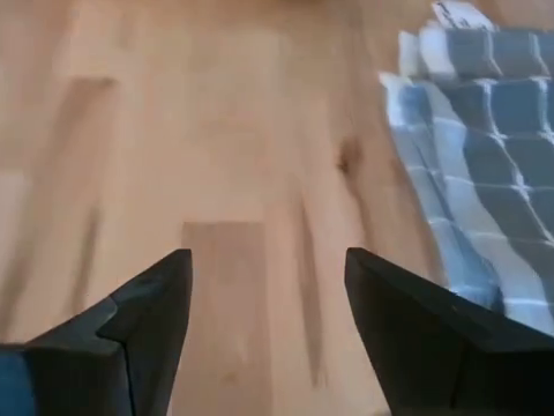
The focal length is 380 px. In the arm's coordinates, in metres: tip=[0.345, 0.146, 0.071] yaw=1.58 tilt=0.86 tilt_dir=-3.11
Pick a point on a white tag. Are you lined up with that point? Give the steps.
White tag: at (453, 21)
Where the gripper would land if lowered straight down: (260, 325)
Offset right in the image ≈ 0.139 m
Offset up in the image ≈ 0.204 m
Image right, in the arm's axes = (cos(yaw), sin(yaw)) = (cos(1.58), sin(1.58)) = (-0.009, 1.000)
Image up, in the arm's axes = (-sin(yaw), cos(yaw)) = (-1.000, -0.009)
Move = offset right * image right + offset up * image up = 0.139 * (-0.009, 1.000) + 0.204 * (-1.000, -0.009) = (-0.205, 0.137) m
New position = tip + move = (0.345, 0.146) + (-0.205, 0.137) = (0.140, 0.283) m
Length of the move = sqrt((-0.205)^2 + 0.137^2) = 0.247 m
Lined up (within 0.02 m)? 0.247 >= 0.02, so no
